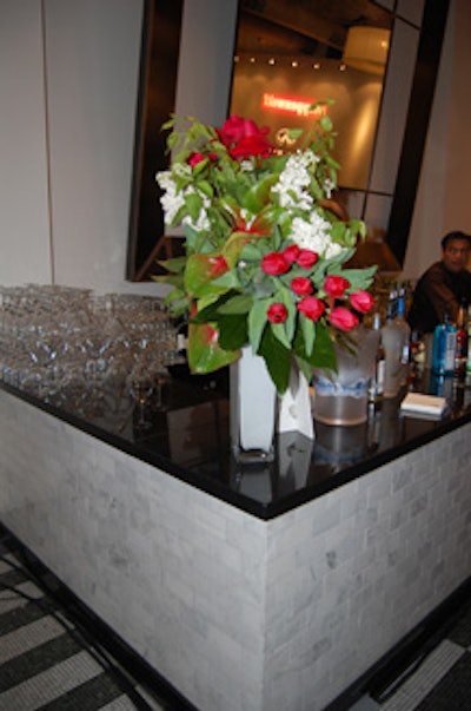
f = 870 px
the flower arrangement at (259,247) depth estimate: 77 inches
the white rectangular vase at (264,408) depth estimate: 84 inches
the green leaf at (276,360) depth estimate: 77 inches
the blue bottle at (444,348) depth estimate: 117 inches
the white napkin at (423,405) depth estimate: 100 inches
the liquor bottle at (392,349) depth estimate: 103 inches
